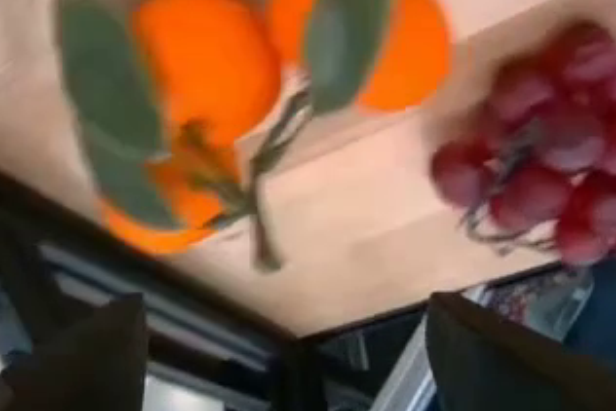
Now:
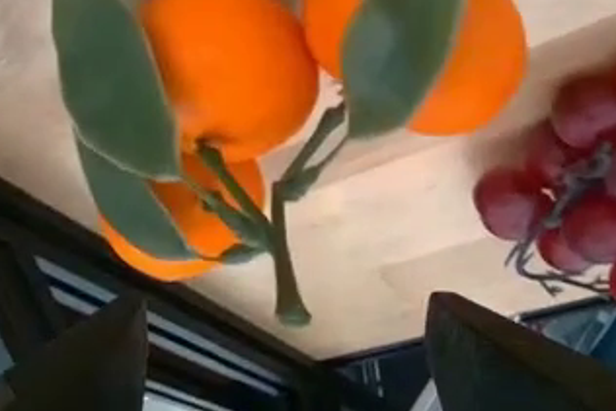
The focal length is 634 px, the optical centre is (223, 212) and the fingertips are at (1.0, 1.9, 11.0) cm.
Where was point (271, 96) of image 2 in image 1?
[243, 88]
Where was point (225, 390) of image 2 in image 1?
[218, 369]
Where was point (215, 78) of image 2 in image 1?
[194, 75]
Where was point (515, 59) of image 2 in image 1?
[444, 46]
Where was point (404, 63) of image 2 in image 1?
[349, 54]
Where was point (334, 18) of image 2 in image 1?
[292, 19]
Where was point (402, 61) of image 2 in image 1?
[348, 52]
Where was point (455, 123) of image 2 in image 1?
[399, 101]
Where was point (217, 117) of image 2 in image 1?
[198, 108]
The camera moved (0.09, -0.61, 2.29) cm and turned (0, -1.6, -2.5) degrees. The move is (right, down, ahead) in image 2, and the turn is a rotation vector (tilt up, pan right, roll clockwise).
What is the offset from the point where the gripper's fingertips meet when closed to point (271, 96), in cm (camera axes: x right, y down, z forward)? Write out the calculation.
Match in image 1: (243, 88)
Lens distortion: small
Without the rotation = (243, 88) rotated by (0, 1.6, 2.5) degrees = (266, 89)
Parallax in y = 89 - 96 = -7 px, too small to triangulate
Depth ≈ 12.1 cm
Right of the camera = (x - centre x) × depth / focal length = (271 - 223) × 12.1 / 634 = 0.9 cm
Down from the camera = (y - centre y) × depth / focal length = (96 - 212) × 12.1 / 634 = -2.2 cm
Offset = (right, down, depth) - fingertips = (0.9, -2.2, 12.1) - (1.0, 1.9, 11.0) = (-0.1, -4.1, 1.1) cm
Is that point where the fingertips would close? no
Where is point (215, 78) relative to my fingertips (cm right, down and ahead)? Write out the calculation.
Match in image 1: (194, 75)
Lens distortion: small
Without the rotation = (194, 75) rotated by (0, 1.6, 2.5) degrees = (218, 74)
Parallax in y = 74 - 78 = -4 px, too small to triangulate
Depth ≈ 11.9 cm
Right of the camera = (x - centre x) × depth / focal length = (215 - 223) × 11.9 / 634 = -0.2 cm
Down from the camera = (y - centre y) × depth / focal length = (78 - 212) × 11.9 / 634 = -2.5 cm
Offset = (right, down, depth) - fingertips = (-0.2, -2.5, 11.9) - (1.0, 1.9, 11.0) = (-1.2, -4.4, 0.9) cm
Is that point where the fingertips would close? no
